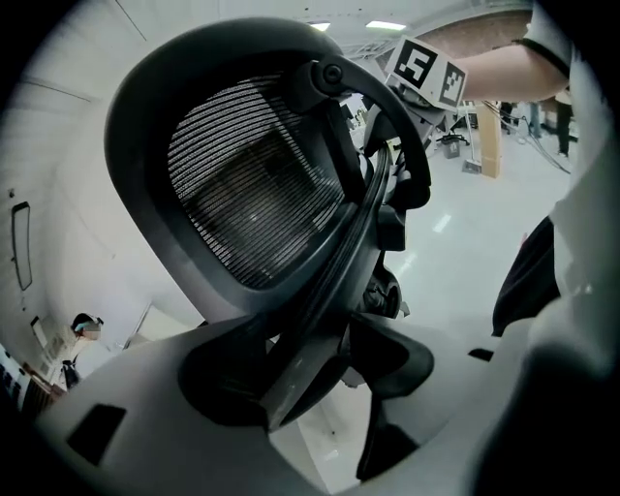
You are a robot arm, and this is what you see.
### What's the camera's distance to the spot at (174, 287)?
1.042 meters

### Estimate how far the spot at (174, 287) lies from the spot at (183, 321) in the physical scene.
0.438 meters

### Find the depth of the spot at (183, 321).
1.159 meters

